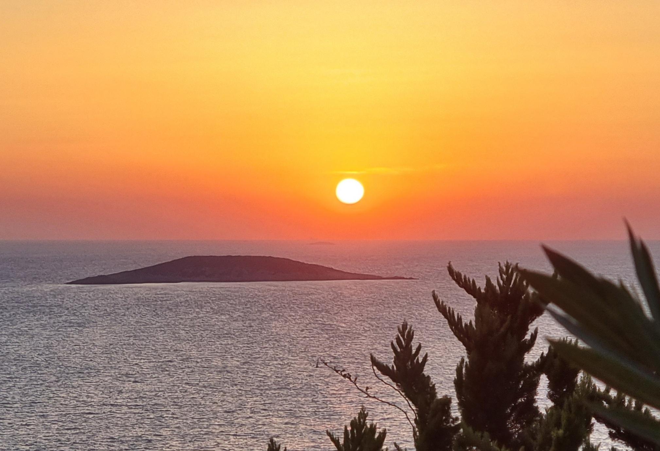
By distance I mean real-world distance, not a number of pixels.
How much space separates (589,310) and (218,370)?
74.9 metres

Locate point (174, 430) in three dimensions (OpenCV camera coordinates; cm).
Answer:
(-1166, 1536, 4903)

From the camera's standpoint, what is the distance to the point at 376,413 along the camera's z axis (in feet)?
170

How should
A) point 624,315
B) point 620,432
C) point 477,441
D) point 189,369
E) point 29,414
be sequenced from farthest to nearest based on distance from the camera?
point 189,369, point 29,414, point 620,432, point 477,441, point 624,315

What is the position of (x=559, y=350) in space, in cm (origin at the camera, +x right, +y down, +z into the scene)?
(49, 27, 141)

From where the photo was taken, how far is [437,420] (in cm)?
1421

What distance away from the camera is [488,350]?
1533cm

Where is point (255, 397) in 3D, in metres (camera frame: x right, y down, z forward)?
(-6.69, 15.40, 58.69)

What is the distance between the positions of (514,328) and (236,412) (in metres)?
42.0

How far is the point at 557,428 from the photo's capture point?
44.0 feet

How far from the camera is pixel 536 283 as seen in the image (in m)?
1.32

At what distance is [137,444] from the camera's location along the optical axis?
4550cm

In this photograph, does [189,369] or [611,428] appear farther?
[189,369]

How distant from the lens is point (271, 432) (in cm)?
4775

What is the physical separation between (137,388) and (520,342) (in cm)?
5545

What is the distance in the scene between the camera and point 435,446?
14391 millimetres

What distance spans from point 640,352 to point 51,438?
171 ft

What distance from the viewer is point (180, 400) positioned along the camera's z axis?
58.8 m

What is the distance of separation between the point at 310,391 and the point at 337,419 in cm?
1057

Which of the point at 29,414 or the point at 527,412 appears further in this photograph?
the point at 29,414

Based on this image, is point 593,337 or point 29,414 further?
point 29,414

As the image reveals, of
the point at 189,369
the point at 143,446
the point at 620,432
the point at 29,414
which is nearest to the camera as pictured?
the point at 620,432

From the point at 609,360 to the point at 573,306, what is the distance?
0.43ft
